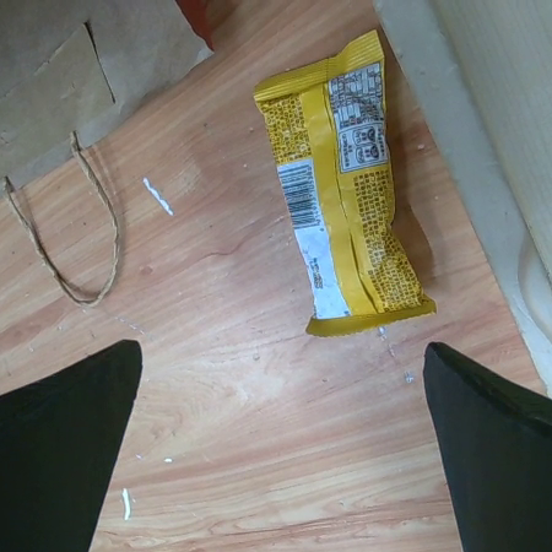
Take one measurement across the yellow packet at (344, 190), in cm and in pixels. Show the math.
True span ≈ 12.3 cm
Endpoints: (316, 63), (375, 326)
Span in the image = √((375 − 316)² + (326 − 63)²) = 270 px
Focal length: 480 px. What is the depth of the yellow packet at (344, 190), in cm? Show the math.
Depth = focal length × true span / span in the image = 480 × 12.3 / 270 = 21.9 cm
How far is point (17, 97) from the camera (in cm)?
27.3
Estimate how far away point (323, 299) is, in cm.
23.5
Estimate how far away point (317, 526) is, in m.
0.311
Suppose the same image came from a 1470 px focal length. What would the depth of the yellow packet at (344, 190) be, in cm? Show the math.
Depth = focal length × true span / span in the image = 1470 × 12.3 / 270 = 67.0 cm
